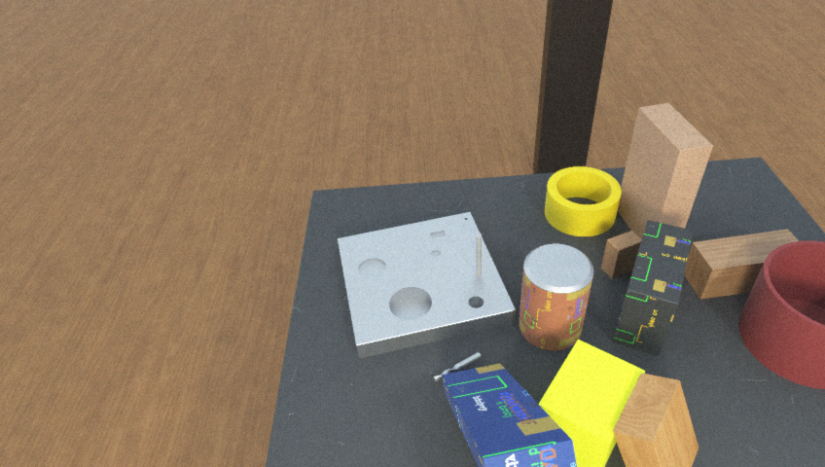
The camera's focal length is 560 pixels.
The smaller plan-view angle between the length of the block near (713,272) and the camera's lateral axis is 7 deg.
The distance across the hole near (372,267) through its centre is 37 mm.
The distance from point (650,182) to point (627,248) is 94 mm.
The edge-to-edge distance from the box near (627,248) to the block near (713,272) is 58 mm.
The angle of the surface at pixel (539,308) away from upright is 0 deg.
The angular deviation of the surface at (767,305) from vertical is 1 deg.
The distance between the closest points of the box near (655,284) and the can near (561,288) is 37 mm.
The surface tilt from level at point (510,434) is 41 deg.
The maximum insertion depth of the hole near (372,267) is 5 mm.
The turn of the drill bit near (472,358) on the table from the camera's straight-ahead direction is 64 deg.
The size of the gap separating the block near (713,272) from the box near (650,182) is 37 mm.
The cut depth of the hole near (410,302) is 21 mm.
